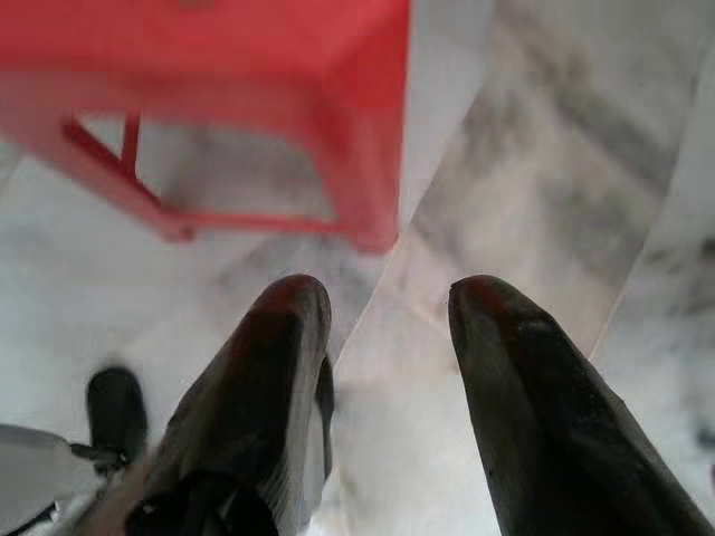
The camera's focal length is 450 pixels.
How far is the spot at pixel (x=122, y=183) from where the picture was taken? [centimeters] Return JSON.
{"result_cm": 38.8}
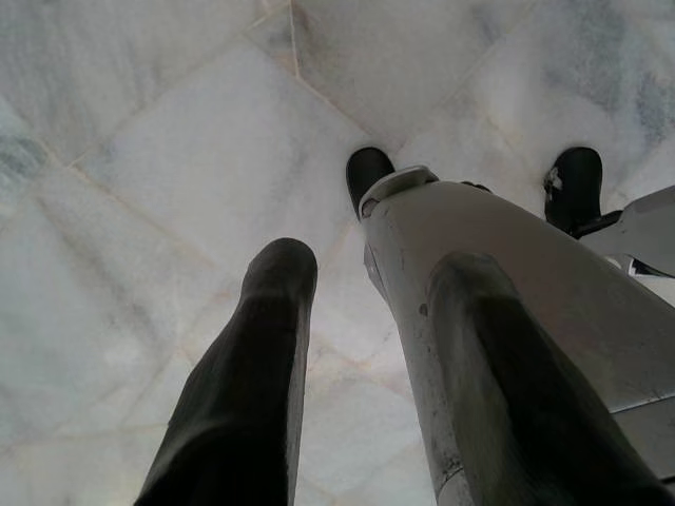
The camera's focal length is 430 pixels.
How far is the spot at pixel (x=242, y=209) from where the picture was taken? [centimeters] Return JSON.
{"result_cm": 61.6}
